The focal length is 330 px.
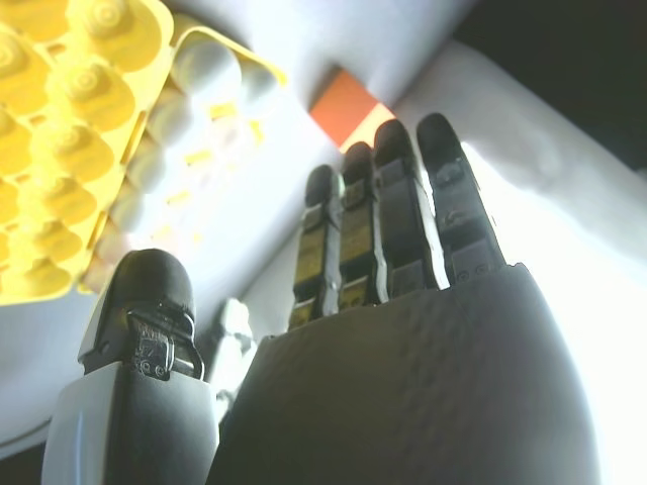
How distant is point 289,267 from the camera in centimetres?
61.3

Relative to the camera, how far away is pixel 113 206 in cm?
20.9

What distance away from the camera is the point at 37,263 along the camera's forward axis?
0.20 meters

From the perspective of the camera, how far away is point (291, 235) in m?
0.61

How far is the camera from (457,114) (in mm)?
506

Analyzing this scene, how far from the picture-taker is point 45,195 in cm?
17.0

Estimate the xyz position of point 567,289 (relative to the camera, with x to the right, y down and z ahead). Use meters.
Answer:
(0.310, 0.052, 0.450)

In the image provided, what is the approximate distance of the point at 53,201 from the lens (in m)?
0.17

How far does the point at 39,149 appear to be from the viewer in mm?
150

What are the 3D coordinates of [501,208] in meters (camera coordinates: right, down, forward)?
(0.238, -0.064, 0.490)

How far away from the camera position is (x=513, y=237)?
489mm
